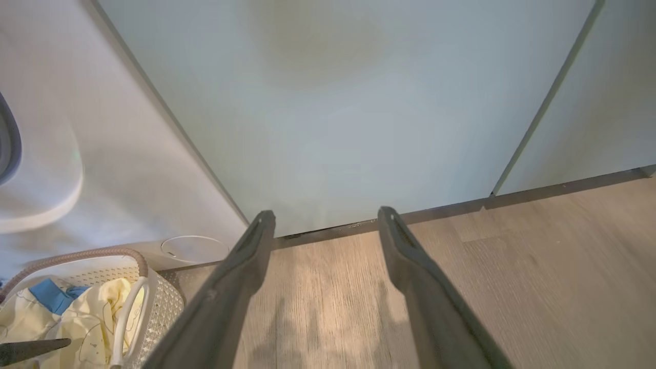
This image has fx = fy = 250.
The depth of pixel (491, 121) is 30.4 cm.
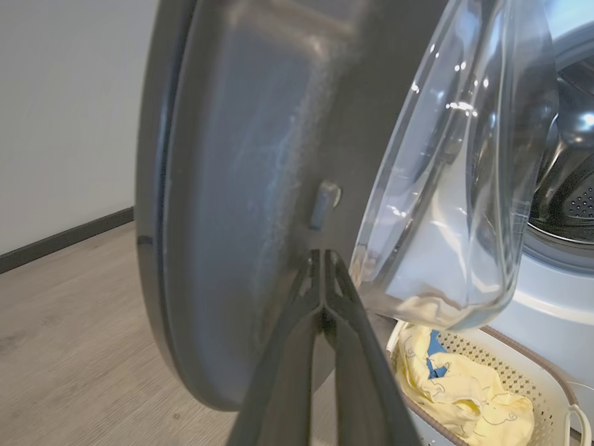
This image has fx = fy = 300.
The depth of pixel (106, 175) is 84.7 cm.
